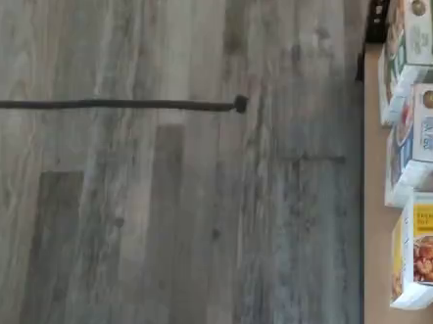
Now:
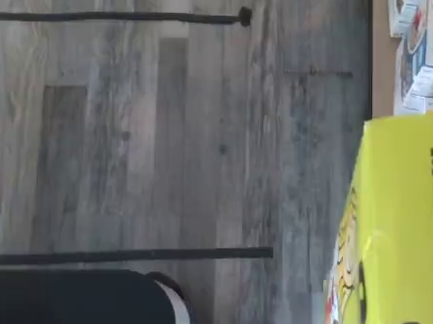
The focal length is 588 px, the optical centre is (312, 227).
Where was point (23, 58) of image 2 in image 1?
[21, 145]
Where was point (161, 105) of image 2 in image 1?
[155, 190]
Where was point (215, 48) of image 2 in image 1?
[210, 135]
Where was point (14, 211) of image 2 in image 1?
[3, 299]
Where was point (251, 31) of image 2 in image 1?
[246, 118]
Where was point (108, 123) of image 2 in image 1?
[102, 209]
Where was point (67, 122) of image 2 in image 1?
[61, 208]
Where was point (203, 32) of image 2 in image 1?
[199, 119]
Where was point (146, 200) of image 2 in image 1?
[136, 286]
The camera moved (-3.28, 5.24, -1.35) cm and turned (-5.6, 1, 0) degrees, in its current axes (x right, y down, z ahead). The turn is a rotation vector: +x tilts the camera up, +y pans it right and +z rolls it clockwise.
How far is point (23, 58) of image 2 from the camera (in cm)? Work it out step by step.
Same point in image 1: (21, 145)
Lens distortion: small
With the camera's turn undone = (21, 145) rotated by (5.6, -1, 0) degrees = (2, 84)
Shift in y = 84 - 58 = 26 px
Pixels from centre = 84 - 227 = -143 px
Depth = (focal length * move down - pixels from centre * move ahead) / shift = (588 * 5.24 - (-143) * (-1.35)) / 26 = (3081.12 - 193.05) / 26 = 2888.07 / 26 = 111.1 cm
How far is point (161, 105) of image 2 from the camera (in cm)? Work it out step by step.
Same point in image 1: (155, 190)
Lens distortion: small
With the camera's turn undone = (155, 190) rotated by (5.6, -1, 0) degrees = (142, 131)
Shift in y = 131 - 105 = 26 px
Pixels from centre = 131 - 227 = -96 px
Depth = (focal length * move down - pixels from centre * move ahead) / shift = (588 * 5.24 - (-96) * (-1.35)) / 26 = (3081.12 - 129.6) / 26 = 2951.52 / 26 = 113.5 cm
